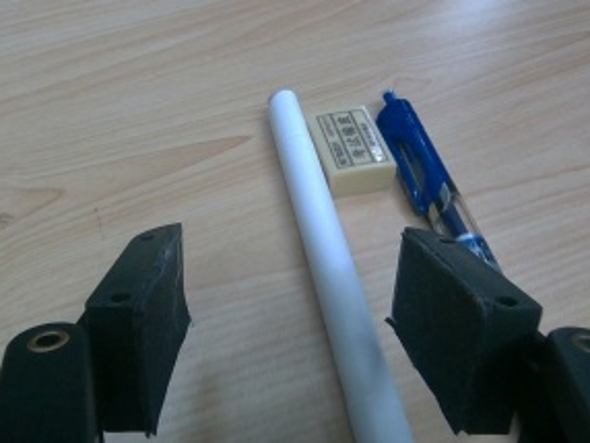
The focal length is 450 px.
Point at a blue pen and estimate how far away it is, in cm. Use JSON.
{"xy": [430, 188], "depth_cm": 14.5}
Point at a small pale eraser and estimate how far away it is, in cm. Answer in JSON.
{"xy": [357, 159], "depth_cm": 14.8}
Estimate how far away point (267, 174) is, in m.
0.164
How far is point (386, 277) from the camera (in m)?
0.137
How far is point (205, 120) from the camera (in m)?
0.183
